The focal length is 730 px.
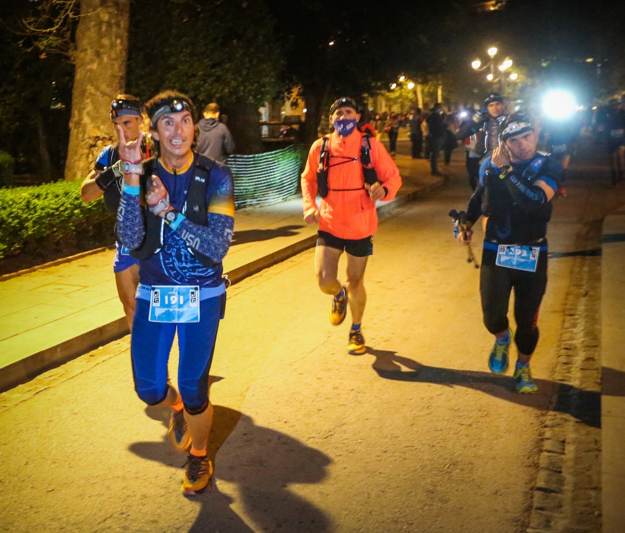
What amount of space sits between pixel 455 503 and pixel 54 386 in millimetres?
3353

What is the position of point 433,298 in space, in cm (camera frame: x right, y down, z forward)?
(133, 36, 800)

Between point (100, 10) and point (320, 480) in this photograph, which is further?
point (100, 10)

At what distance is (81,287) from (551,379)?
5218mm

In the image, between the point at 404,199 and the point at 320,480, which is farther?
the point at 404,199

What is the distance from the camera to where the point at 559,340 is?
6.50 meters

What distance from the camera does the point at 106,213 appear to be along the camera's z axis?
1035cm

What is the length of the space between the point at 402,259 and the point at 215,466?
6456mm

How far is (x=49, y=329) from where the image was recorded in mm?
6598

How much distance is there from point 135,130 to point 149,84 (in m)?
11.0

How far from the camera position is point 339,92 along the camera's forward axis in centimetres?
2200

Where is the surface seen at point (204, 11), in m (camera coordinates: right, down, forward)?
(-2.22, -5.26, 14.98)

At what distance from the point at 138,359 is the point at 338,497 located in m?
1.28

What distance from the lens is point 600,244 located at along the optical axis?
36.4 ft

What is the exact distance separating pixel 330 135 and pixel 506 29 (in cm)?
4393

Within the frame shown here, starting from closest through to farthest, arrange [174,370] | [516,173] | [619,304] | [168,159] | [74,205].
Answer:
[168,159] → [516,173] → [174,370] → [619,304] → [74,205]

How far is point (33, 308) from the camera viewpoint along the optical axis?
736cm

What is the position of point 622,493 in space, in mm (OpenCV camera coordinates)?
(1534, 1128, 3596)

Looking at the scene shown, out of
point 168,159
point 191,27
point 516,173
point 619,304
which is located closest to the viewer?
point 168,159

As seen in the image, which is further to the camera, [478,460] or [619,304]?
[619,304]

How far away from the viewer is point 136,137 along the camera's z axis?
15.1ft

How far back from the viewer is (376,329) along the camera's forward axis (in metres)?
6.91

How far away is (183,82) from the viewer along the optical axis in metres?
14.8
